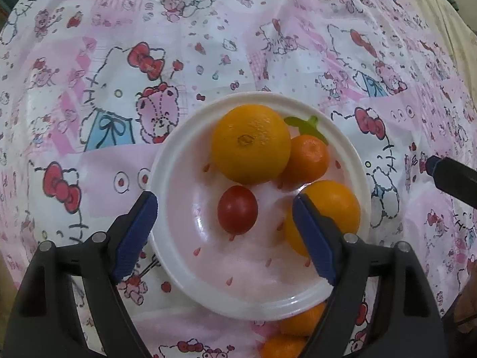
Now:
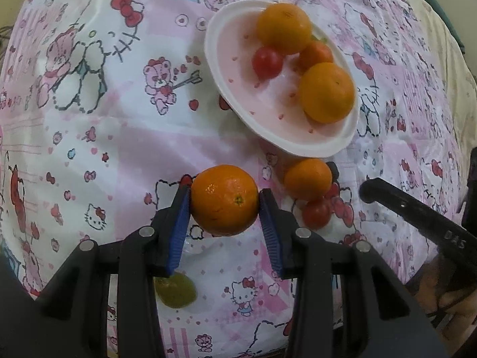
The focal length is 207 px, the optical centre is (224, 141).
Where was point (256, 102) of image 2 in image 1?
[234, 264]
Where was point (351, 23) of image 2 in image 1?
[343, 53]
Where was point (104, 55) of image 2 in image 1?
hidden
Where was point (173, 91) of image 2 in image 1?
[141, 279]
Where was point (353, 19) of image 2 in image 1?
[344, 46]
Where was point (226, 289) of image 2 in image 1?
out of view
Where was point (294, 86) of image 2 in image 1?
[280, 212]
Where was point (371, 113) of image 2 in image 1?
[386, 192]
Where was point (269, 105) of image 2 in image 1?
[251, 256]
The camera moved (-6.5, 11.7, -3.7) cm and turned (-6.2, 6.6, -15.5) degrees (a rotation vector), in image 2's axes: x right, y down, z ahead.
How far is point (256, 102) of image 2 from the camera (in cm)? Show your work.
In image 1: (234, 264)
Lens distortion: too large to triangulate
Depth by eye ~ 19.6 cm
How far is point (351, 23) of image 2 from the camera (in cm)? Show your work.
In image 1: (343, 53)
Lens distortion: too large to triangulate
Depth by eye ~ 28.7 cm
